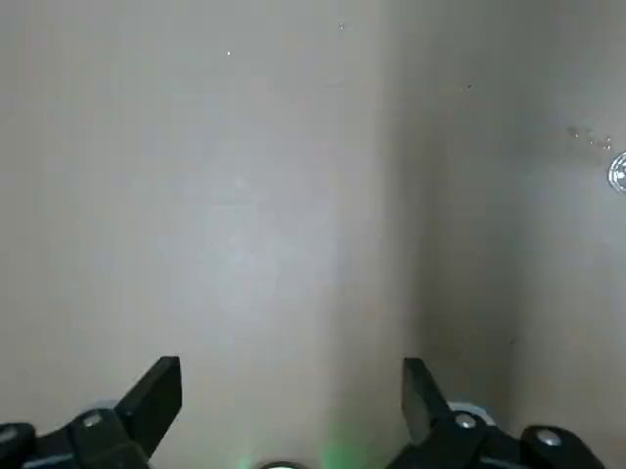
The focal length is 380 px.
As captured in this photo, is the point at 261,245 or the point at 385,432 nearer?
the point at 261,245

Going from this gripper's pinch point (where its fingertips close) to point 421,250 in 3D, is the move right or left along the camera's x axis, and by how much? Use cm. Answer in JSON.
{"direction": "right", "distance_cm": 17.0}

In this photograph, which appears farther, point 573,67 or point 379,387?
point 379,387

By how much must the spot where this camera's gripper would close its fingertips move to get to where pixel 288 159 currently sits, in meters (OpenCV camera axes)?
(-0.031, -0.167, 0.397)

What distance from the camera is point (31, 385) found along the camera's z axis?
0.667 metres

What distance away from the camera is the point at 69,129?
21.80 inches

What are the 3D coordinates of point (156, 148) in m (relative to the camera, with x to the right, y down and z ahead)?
(-0.233, -0.135, 0.556)

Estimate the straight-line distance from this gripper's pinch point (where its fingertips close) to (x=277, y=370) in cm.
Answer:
51.6

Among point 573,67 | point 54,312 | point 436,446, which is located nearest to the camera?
point 436,446

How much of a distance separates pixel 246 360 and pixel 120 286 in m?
0.239

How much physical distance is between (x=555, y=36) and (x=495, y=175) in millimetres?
191

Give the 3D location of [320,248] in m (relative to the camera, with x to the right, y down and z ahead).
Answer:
(0.009, 0.013, 0.584)

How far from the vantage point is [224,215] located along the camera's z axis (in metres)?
0.577

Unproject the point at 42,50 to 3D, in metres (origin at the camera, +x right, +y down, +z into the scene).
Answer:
(-0.381, -0.266, 0.528)

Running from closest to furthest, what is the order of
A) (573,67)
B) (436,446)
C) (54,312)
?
(436,446) < (573,67) < (54,312)

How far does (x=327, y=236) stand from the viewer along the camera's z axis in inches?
22.78

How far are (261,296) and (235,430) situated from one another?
26.5 centimetres

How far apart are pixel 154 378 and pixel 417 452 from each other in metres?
0.089

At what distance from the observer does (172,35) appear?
517 mm

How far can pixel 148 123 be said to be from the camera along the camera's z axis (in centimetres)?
54.7

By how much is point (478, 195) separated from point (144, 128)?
0.498 meters

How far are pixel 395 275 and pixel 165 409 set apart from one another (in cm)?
49.1

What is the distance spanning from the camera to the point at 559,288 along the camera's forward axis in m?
0.584

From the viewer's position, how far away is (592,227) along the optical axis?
558mm

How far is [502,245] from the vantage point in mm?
571

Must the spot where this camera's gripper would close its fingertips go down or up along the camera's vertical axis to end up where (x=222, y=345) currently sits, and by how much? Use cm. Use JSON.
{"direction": "down", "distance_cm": 12.6}
